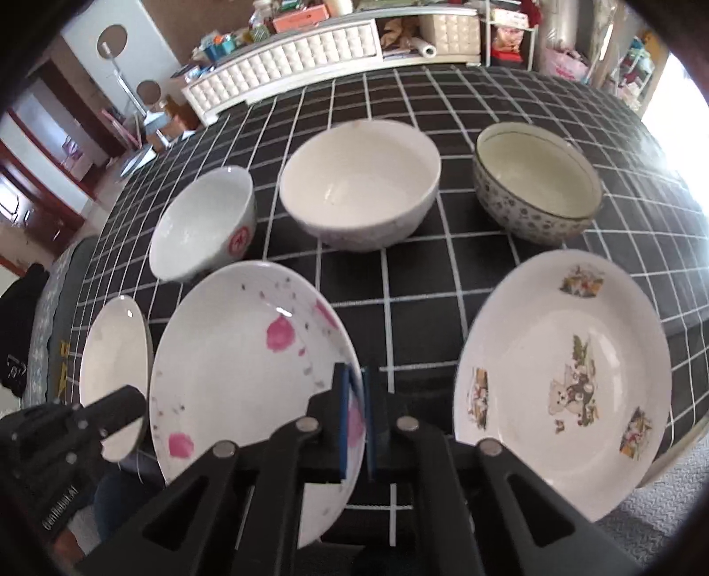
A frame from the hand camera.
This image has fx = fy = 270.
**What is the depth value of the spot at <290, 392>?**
I'd estimate 160 mm.

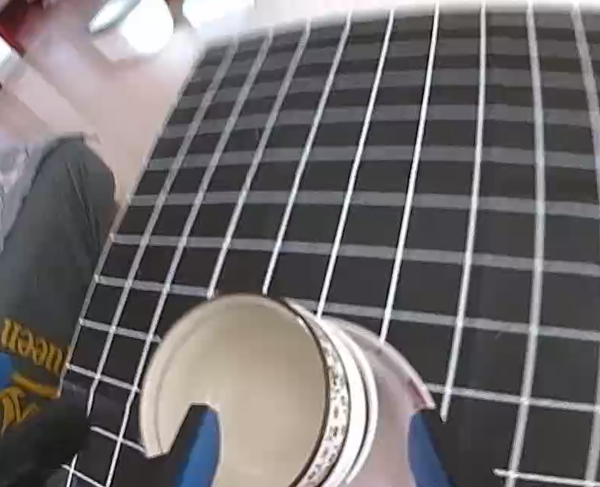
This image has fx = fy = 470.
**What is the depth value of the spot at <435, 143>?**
I'd estimate 378 mm.

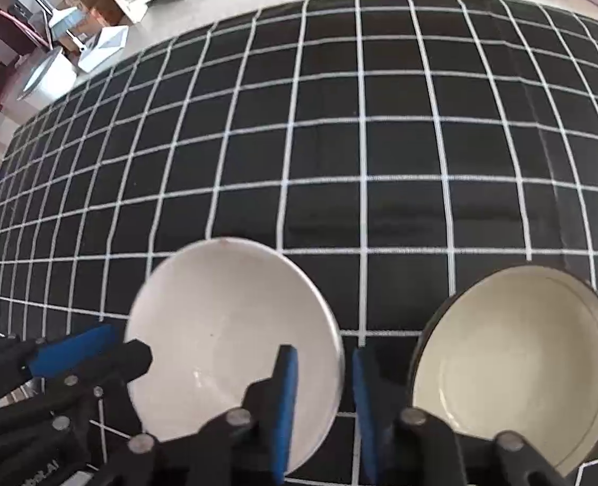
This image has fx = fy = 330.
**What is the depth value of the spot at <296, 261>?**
I'd estimate 197 mm.

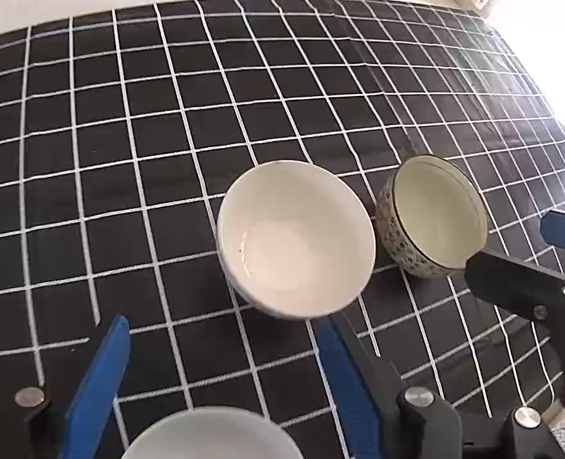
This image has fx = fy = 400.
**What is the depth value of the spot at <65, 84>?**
I'd estimate 327 mm.

